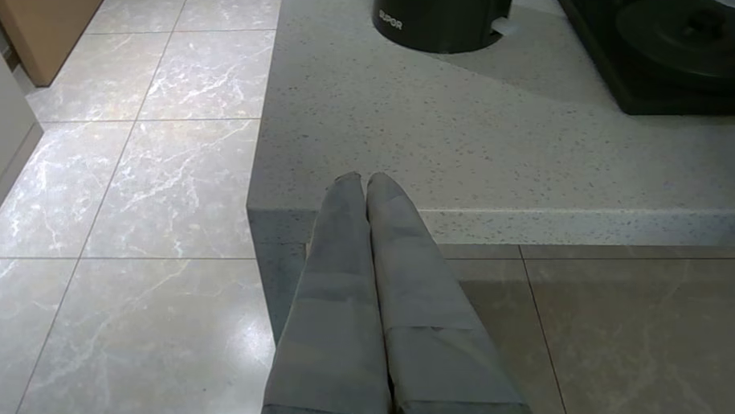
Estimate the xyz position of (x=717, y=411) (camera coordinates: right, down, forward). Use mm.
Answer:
(766, 450, 1204)

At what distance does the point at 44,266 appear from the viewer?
1.369 m

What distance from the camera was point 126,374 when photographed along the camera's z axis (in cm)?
116.3

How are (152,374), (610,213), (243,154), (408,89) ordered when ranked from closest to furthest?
(610,213) → (408,89) → (152,374) → (243,154)

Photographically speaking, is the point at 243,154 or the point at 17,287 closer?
the point at 17,287

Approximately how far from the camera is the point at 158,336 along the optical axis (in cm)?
123.8

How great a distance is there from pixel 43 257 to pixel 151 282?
0.346 meters

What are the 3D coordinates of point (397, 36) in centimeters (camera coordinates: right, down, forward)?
(2.9, -17.1, 53.0)

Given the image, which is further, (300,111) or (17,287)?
(17,287)

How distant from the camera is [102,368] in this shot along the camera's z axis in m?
1.169

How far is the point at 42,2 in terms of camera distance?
198.0cm

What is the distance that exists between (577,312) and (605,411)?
25.5cm

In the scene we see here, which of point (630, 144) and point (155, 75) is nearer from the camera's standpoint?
point (630, 144)

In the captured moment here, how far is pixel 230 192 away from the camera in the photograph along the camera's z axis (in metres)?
1.606

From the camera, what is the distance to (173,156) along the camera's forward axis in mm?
1721

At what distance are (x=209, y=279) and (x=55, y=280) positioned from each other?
1.392ft

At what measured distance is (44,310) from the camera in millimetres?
1270

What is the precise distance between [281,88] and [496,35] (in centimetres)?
22.1

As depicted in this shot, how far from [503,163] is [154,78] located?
1.987 metres

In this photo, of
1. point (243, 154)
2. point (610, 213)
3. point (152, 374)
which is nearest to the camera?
point (610, 213)

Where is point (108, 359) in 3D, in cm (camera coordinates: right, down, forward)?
(-62.3, 36.6, 118.6)

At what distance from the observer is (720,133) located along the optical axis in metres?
0.451

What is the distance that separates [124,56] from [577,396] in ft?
6.974
